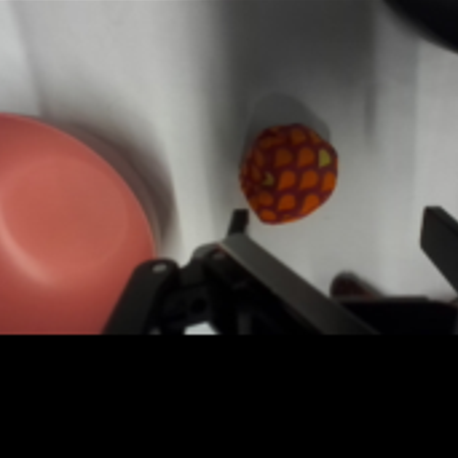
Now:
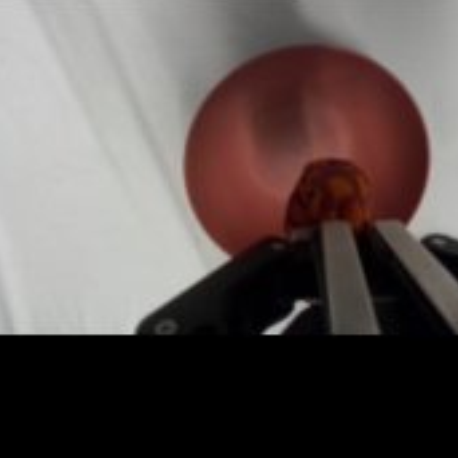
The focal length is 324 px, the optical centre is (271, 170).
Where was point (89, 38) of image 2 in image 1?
out of view
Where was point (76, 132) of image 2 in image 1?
out of view
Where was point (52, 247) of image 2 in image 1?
out of view
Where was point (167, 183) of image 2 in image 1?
out of view
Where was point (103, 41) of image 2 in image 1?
out of view
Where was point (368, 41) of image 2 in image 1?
[154, 115]
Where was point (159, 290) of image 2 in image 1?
out of view
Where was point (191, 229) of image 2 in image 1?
out of view
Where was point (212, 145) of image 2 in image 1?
out of view
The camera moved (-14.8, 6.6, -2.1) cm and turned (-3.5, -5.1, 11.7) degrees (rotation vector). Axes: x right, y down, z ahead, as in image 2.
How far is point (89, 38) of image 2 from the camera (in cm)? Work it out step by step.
In image 1: out of view, so can't triangulate
Estimated depth ~ 25.6 cm
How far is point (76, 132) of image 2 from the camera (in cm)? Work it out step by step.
In image 1: out of view, so can't triangulate
Estimated depth ~ 27.9 cm
